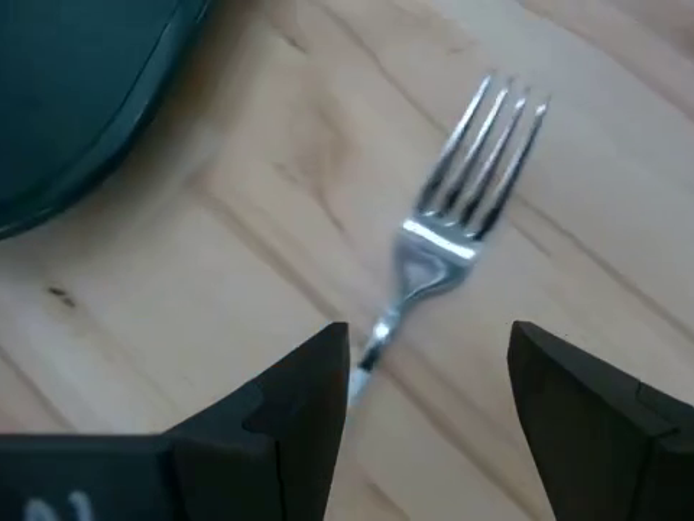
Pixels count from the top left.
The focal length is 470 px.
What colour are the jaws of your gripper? Black
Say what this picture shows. It shows a fork on a pale wooden surface, seen between the jaws of a gripper, with part of a dark rounded object in the corner.
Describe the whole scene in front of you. A silver metal fork lies diagonally on a light wooden surface, with its tines pointing toward the upper right. Part of a dark green, rounded object is in the top left corner, and two black gripper jaws reach in from the bottom.
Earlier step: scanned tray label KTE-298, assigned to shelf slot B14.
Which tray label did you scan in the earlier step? KTE-298
For the log: distance between point <550, 313> and the fork @ <474, 159>? Answer in inches. Just the number. 2.3
